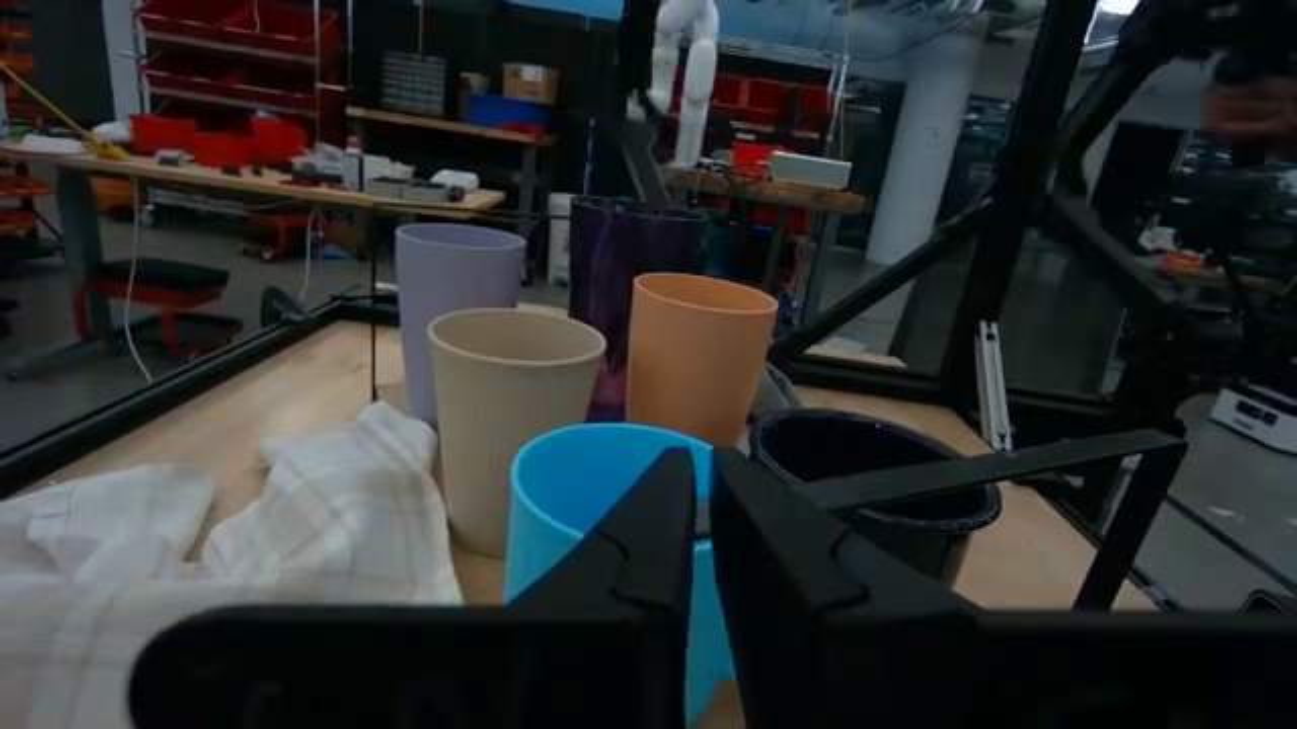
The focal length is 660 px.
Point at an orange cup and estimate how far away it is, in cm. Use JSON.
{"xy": [700, 316], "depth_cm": 31.6}
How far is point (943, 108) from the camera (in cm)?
482.4
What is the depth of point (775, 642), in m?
0.074
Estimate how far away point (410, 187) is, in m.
2.387
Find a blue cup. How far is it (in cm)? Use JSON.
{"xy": [578, 466], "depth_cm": 26.2}
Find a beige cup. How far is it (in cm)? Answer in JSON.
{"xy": [497, 397], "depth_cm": 28.6}
